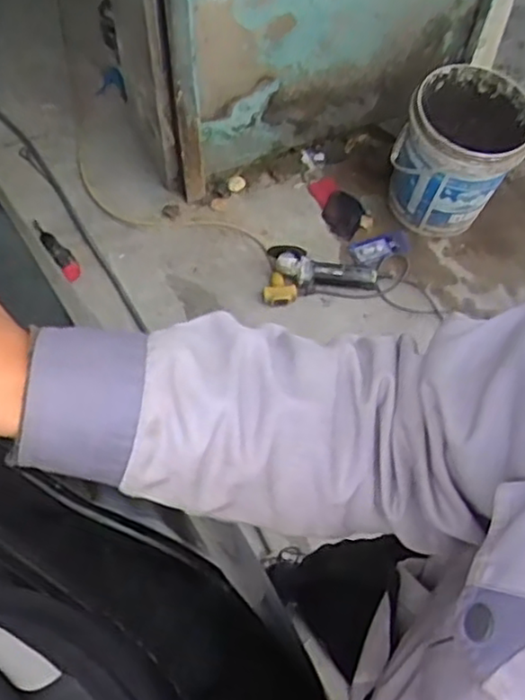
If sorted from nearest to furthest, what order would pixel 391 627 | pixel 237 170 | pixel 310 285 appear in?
1. pixel 391 627
2. pixel 310 285
3. pixel 237 170

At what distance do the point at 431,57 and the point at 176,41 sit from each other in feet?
2.408

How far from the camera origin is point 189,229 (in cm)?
177.8

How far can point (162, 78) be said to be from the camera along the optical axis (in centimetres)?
149.8

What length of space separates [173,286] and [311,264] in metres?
0.345

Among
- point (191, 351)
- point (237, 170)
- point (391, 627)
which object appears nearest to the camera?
point (191, 351)

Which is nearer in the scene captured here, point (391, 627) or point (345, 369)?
point (345, 369)

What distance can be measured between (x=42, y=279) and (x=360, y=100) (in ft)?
3.807

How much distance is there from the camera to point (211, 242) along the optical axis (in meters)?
1.766

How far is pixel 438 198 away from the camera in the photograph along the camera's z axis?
5.394ft

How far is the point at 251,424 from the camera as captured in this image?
34.4 cm

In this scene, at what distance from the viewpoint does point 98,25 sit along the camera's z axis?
2.036 meters

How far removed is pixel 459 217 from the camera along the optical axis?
5.637ft

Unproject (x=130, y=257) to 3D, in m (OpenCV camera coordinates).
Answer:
(-0.331, -0.233, 1.745)

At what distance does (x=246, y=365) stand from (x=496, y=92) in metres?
1.512

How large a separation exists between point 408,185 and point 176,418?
1.440 meters

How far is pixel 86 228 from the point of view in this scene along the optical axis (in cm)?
176.8

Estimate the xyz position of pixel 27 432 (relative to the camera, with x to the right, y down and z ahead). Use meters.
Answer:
(-0.108, 0.038, 0.322)

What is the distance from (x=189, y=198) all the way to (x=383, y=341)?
1.500 m

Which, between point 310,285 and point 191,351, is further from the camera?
point 310,285

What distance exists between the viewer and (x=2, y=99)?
1971 millimetres

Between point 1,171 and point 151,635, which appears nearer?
point 151,635

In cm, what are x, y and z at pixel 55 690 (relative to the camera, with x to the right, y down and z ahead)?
(-15.3, 25.1, 52.2)
